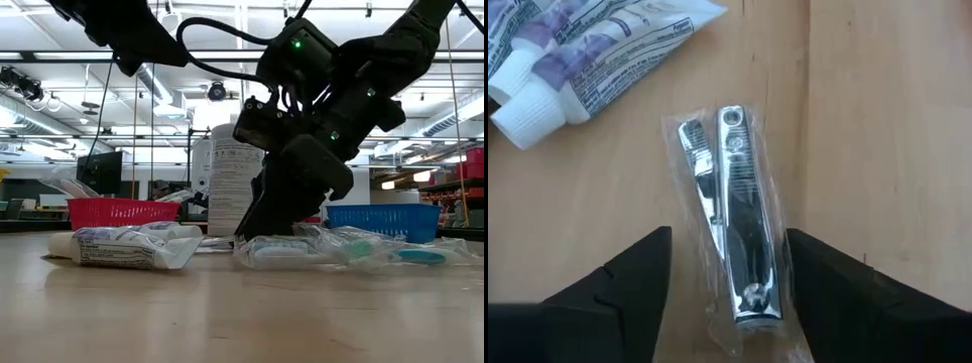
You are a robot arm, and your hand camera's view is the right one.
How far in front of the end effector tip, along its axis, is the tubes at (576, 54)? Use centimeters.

Estimated 2.3 cm.

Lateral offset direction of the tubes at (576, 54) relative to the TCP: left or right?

Easy: left.

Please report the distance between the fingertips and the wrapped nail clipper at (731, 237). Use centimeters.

That's about 0.4 cm.

